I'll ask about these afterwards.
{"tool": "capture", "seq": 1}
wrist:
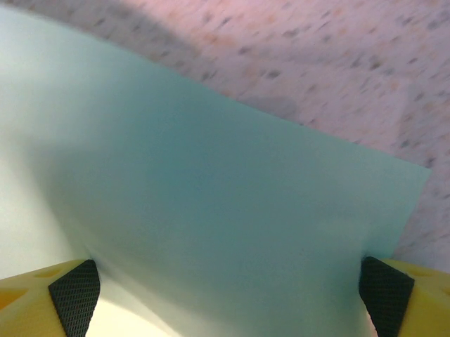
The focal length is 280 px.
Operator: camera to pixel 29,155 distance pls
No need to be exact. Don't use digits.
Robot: ten centimetres
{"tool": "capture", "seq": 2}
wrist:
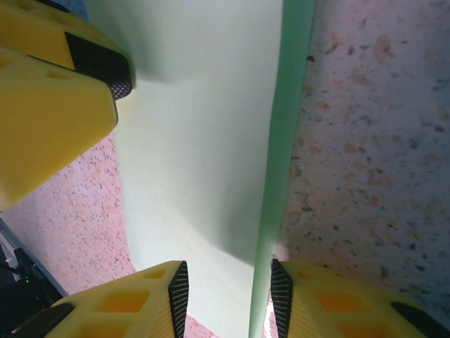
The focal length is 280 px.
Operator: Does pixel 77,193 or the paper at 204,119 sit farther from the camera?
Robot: pixel 77,193
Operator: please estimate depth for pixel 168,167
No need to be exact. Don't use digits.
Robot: twelve centimetres
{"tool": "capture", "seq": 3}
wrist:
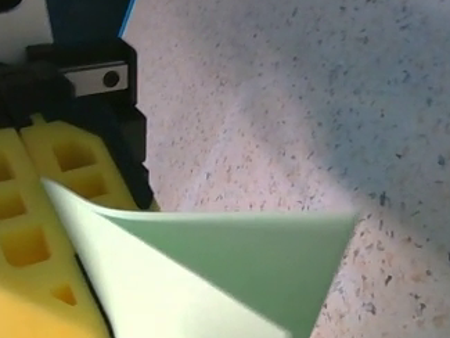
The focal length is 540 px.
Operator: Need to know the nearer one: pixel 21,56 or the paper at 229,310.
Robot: the paper at 229,310
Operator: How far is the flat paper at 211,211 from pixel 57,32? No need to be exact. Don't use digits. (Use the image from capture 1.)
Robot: eight centimetres
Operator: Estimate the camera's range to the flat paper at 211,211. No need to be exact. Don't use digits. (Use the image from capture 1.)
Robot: nine centimetres
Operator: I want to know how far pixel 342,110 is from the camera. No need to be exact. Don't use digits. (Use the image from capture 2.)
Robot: seven centimetres
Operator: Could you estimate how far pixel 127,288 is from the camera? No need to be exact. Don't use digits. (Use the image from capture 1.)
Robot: ten centimetres
